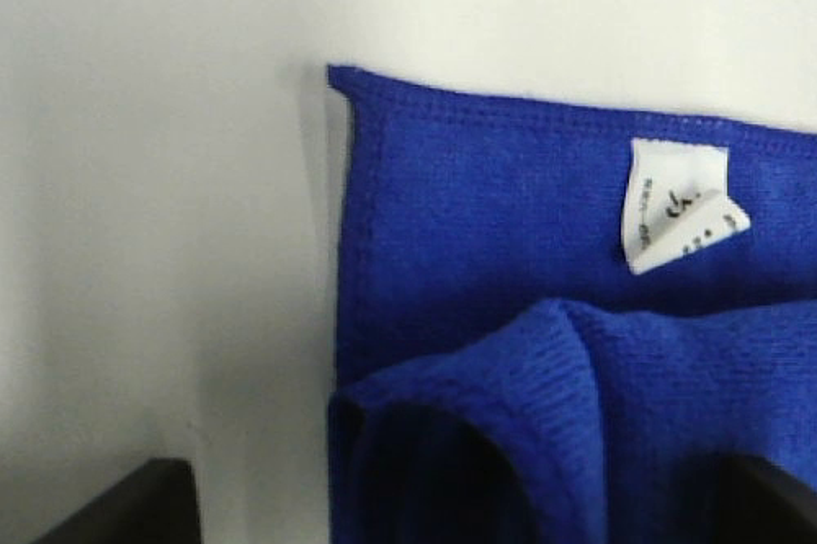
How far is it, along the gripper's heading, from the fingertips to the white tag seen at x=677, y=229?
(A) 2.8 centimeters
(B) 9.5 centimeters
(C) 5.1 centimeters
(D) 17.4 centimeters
A
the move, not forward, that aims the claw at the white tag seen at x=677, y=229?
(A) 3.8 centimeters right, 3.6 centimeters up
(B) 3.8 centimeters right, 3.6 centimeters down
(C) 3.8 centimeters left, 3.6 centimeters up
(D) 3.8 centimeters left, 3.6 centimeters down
A
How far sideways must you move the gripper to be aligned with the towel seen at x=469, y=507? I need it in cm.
0.2 centimeters right
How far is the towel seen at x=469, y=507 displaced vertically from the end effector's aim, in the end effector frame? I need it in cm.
0.6 centimeters up
